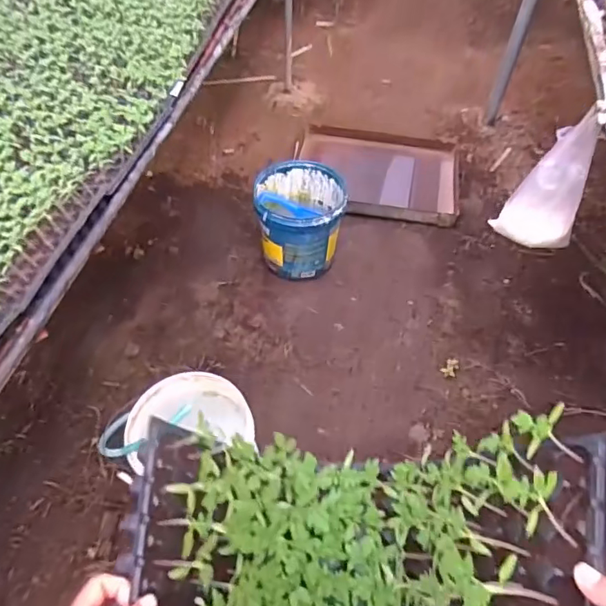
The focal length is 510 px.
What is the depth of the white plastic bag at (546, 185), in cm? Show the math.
Edges: (600, 102), (499, 233)
Real span ≈ 43.2 cm
Span in the image = sqrt((600 - 499)^2 + (233 - 102)^2) = 165 px
Depth = focal length * real span / span in the image = 510 * 43.2 / 165 = 133.5 cm
